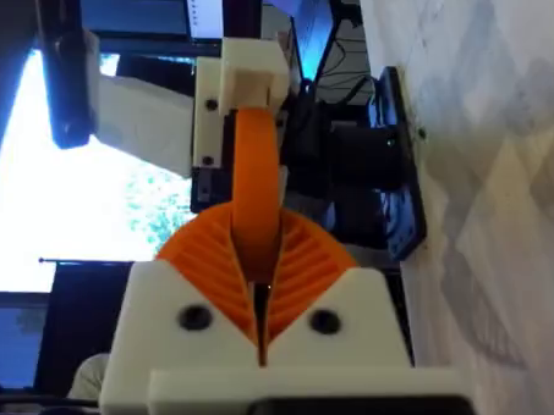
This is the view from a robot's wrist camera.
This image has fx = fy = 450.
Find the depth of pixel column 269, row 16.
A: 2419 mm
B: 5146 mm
A

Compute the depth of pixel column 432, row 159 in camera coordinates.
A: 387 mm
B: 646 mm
A

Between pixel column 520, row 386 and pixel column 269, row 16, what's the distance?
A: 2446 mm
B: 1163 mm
A

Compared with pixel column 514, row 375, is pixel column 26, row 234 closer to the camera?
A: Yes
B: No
B

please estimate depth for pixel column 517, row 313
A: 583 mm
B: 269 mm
B

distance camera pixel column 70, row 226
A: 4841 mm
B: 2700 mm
B

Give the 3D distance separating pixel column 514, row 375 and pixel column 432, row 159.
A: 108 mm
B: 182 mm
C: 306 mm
B

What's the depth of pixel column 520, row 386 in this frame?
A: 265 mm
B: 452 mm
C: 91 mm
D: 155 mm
A

